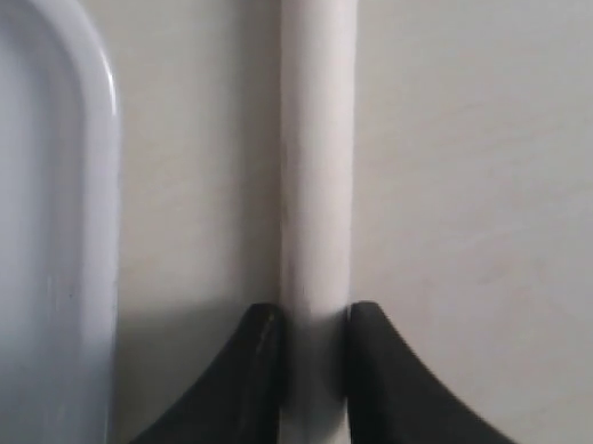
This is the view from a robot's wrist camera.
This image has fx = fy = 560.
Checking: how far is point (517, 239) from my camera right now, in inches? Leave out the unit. 4.8
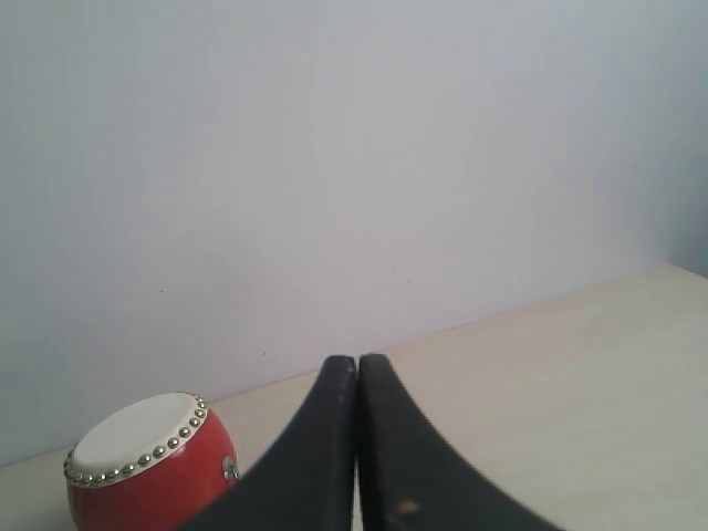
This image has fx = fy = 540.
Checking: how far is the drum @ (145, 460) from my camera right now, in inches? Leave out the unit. 16.6
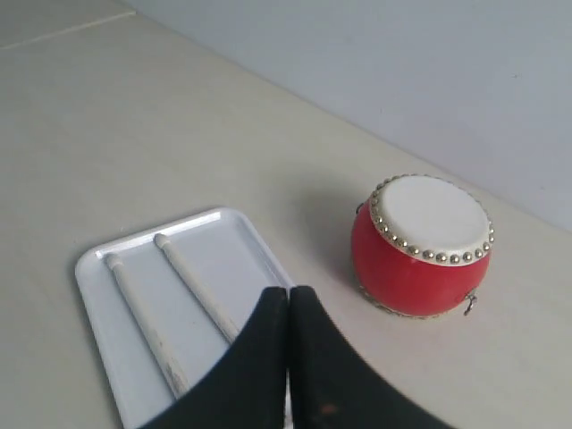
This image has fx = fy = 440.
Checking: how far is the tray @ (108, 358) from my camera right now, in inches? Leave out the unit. 15.5
